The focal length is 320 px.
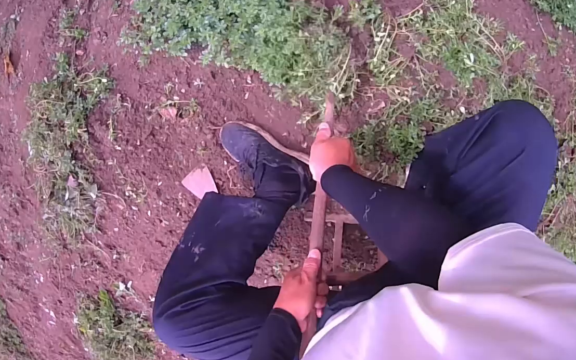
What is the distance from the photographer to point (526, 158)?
302mm

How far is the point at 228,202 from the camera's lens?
653 millimetres

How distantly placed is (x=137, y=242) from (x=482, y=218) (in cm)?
98.0

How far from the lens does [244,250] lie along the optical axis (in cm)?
56.6

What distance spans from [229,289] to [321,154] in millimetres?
273

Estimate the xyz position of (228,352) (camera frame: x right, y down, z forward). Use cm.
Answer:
(-10.9, 29.9, 49.7)

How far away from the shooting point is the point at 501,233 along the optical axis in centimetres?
23.6

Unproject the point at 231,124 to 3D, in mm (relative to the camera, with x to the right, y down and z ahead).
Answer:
(-130, -130, 724)

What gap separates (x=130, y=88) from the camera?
2.493ft

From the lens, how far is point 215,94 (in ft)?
2.42

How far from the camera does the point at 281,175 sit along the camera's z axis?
0.67 meters

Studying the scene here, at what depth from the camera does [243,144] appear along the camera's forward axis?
70.4 centimetres

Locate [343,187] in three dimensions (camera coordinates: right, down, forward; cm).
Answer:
(8.2, 1.1, 46.8)

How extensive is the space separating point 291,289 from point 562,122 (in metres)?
0.86

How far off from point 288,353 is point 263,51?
54.9cm

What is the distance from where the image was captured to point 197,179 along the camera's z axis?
0.82m
